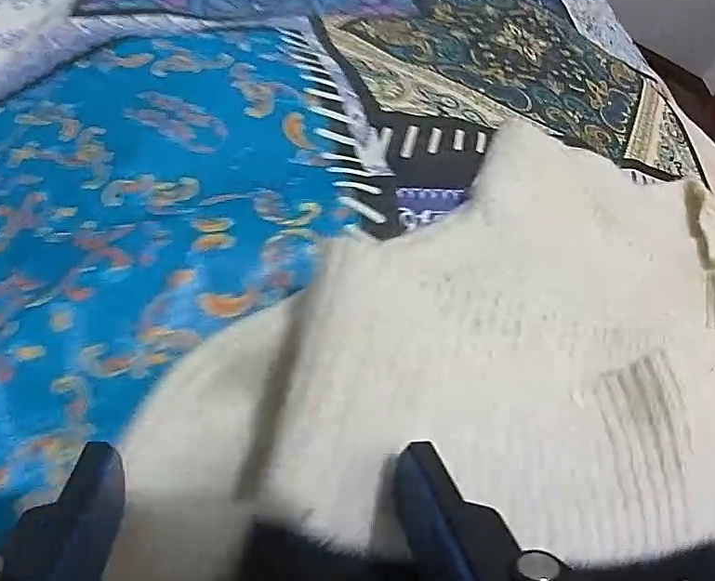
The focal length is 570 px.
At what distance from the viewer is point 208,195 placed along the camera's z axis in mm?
181

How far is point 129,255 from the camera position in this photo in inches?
6.14

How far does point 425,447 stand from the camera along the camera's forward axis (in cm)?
11.6

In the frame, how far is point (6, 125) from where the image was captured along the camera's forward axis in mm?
216

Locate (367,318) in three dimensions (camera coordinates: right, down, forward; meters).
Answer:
(0.003, 0.007, 0.150)

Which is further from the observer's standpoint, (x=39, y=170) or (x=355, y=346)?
(x=39, y=170)

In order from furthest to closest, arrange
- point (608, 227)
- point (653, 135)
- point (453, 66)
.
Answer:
point (653, 135) → point (453, 66) → point (608, 227)

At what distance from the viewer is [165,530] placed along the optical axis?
0.115 metres

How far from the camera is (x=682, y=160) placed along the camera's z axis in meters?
0.308

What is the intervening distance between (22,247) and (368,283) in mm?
121

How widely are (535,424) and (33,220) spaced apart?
177 mm

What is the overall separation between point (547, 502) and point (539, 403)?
29mm

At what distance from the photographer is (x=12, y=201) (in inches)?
7.46

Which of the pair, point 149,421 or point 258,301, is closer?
point 149,421

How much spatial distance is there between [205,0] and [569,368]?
26.8cm

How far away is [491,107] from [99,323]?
19.0 centimetres

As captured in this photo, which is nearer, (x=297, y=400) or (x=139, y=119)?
(x=297, y=400)

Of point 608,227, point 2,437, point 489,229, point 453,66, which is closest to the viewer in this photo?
point 2,437

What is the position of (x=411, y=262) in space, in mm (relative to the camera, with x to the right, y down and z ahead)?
(16, -8, 164)

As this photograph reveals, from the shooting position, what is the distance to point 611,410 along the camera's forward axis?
0.147 metres

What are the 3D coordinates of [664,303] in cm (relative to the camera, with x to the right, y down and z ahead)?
(11.9, 0.4, 19.7)

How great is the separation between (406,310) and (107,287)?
0.274 ft

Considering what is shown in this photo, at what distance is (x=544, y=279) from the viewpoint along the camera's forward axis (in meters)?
0.174
